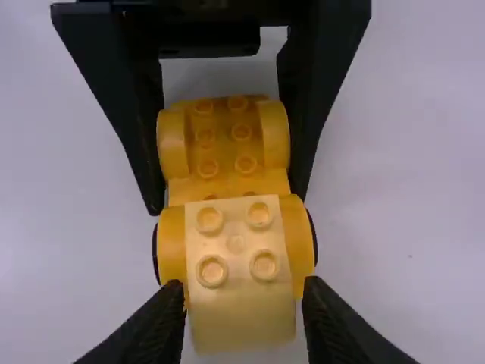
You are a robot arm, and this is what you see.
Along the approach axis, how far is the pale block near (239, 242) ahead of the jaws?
1.1cm

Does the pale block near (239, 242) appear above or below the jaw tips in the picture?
above

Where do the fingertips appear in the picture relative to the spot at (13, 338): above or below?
above

